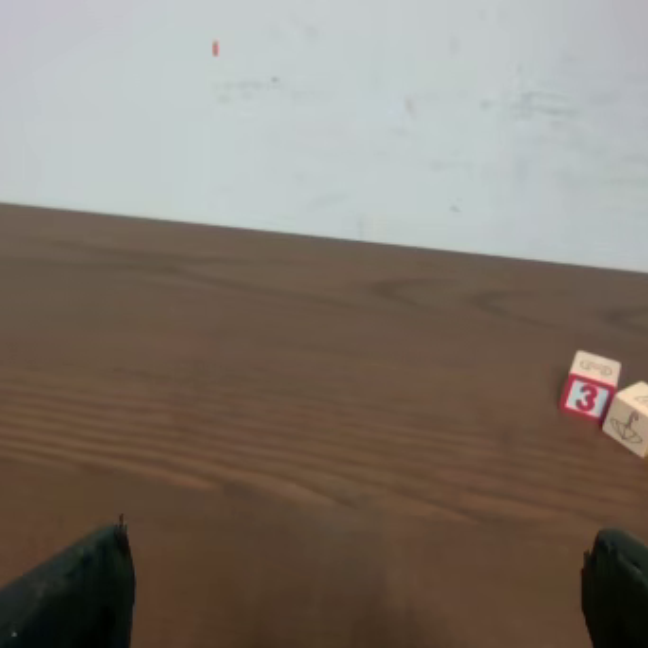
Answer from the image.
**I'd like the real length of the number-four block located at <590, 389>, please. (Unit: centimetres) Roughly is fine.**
Approximately 4cm

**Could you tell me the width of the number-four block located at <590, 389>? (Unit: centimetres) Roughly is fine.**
Approximately 3cm

